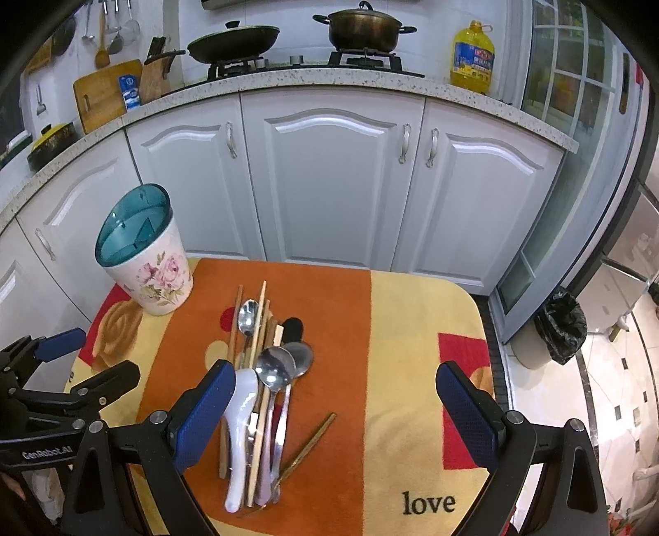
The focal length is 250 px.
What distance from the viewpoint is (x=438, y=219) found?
0.683 meters

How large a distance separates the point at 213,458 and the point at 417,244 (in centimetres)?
76.3

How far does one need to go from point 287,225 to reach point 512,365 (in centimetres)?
96.5

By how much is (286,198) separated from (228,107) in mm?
318

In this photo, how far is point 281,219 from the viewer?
762 millimetres

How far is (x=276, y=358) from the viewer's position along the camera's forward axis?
0.232 meters

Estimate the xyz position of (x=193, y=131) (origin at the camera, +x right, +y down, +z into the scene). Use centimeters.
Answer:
(-38.6, -45.2, 52.7)

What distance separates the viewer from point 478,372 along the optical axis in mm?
251

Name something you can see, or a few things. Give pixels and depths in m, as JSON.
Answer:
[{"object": "white ceramic spoon", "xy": [241, 417], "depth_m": 0.196}, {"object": "orange-and-yellow cloth", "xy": [412, 330], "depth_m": 0.290}, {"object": "floral utensil holder", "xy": [144, 252], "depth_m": 0.217}]

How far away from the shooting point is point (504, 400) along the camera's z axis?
70.0 cm

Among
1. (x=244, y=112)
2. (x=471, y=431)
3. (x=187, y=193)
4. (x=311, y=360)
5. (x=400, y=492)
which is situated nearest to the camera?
(x=471, y=431)

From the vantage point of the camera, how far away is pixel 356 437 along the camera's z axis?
213mm

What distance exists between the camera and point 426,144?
1.683ft

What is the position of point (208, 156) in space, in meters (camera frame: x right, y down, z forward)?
(-0.354, -0.392, 0.593)

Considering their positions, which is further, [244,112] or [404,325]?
[244,112]

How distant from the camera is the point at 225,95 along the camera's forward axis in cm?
45.0

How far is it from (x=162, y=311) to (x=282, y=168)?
1.635 ft

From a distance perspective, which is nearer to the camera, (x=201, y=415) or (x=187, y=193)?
(x=201, y=415)
